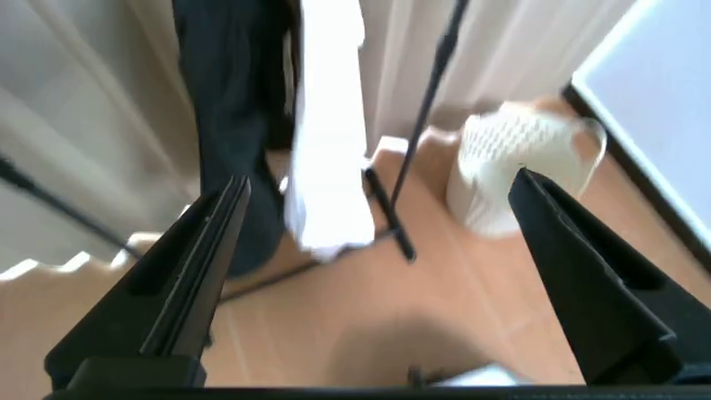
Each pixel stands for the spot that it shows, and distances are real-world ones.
**What's the straight distance from the spot at pixel (360, 266) over to the spot at pixel (608, 60)? Roughly is fine. Reply in plain English.**
~123 centimeters

**What's the distance to the spot at pixel (472, 80) from the camera position? Roughly is fine. Reply in plain English.**
Roughly 114 centimeters.

**What distance separates the spot at pixel (652, 152) from the spot at pixel (290, 356)? Roughly is fine. Reply in plain English.**
About 154 centimeters apart.

**I want to know how far the spot at pixel (472, 80) is from the spot at pixel (469, 280). Roughly is fine. Reply in plain English.**
About 70 centimeters apart.

**Range to the spot at pixel (652, 152)? Roughly is fine. Reply in plain English.**
Roughly 135 centimeters.

